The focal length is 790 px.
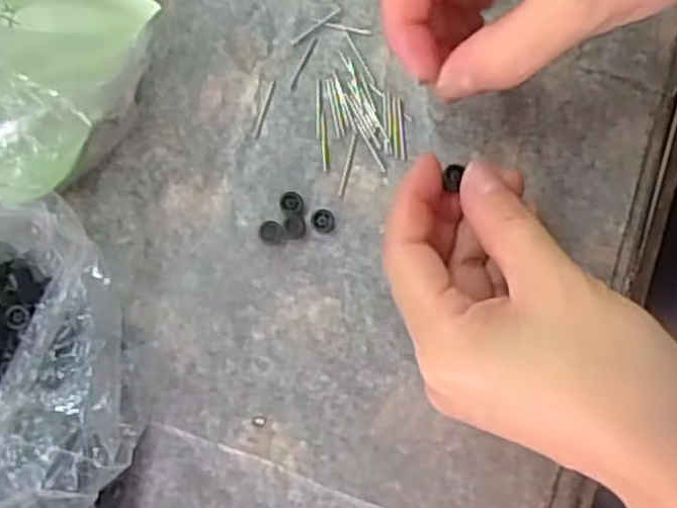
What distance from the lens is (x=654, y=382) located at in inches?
8.60

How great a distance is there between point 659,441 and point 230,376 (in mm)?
151

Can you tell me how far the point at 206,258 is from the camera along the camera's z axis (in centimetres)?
30.5

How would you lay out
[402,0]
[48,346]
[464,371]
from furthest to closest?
[48,346], [402,0], [464,371]

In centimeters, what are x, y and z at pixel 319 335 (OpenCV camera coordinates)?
(-0.7, 3.1, 29.9)

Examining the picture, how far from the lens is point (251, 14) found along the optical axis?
324mm

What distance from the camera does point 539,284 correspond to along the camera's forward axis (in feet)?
0.76

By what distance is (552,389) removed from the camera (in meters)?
0.22

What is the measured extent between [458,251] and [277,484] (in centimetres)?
10.8

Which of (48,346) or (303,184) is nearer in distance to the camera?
(48,346)

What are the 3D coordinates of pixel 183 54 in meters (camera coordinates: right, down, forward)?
(-0.063, -0.081, 0.321)

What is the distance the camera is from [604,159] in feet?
1.02

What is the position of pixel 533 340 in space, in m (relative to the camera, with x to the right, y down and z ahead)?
(0.055, 0.024, 0.223)

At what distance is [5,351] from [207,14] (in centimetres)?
15.5

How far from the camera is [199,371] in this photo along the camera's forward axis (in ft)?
0.97

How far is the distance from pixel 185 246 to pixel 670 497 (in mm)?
188

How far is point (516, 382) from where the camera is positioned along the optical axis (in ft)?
0.73

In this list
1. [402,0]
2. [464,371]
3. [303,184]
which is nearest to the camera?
[464,371]

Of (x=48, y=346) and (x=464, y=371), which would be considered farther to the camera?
(x=48, y=346)

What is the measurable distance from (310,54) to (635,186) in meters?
0.14

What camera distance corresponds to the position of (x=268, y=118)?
0.32 meters

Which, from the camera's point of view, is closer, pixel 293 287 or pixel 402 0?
pixel 402 0

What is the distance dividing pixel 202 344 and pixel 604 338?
5.82 inches
